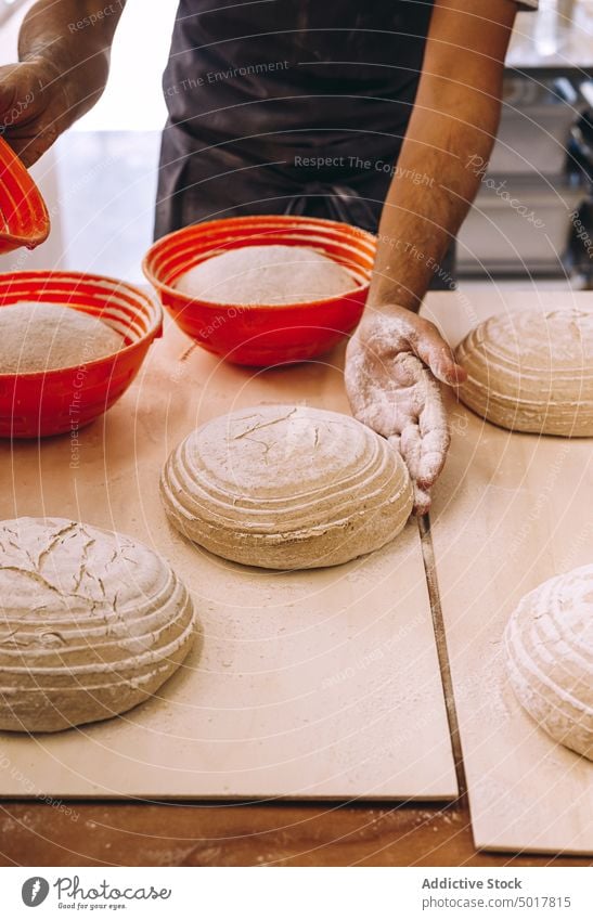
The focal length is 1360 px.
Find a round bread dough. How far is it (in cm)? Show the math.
Pixel: (287, 488)
Edges: (162, 481), (411, 494)
Size in the image = √((411 − 162)² + (494 − 481)²) = 249 px
Real size ≈ 21.3 cm
Distance = focal length × real size ÷ size in the image = 1360 × 21.3 ÷ 249 = 116.3 cm
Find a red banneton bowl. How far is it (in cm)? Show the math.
Pixel: (263, 319)
Edges: (149, 280), (368, 290)
Size in the image = √((368 − 149)² + (290 − 280)²) = 219 px
Real size ≈ 22.1 cm
Distance = focal length × real size ÷ size in the image = 1360 × 22.1 ÷ 219 = 137.2 cm
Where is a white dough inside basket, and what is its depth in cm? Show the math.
Pixel: (267, 277)
Edges: (178, 280), (351, 275)
Size in the image = √((351 − 178)² + (280 − 275)²) = 173 px
Real size ≈ 17.6 cm
Distance = focal length × real size ÷ size in the image = 1360 × 17.6 ÷ 173 = 138.4 cm
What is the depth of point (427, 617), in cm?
111.3
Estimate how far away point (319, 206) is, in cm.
159.3
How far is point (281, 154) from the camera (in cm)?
157.2
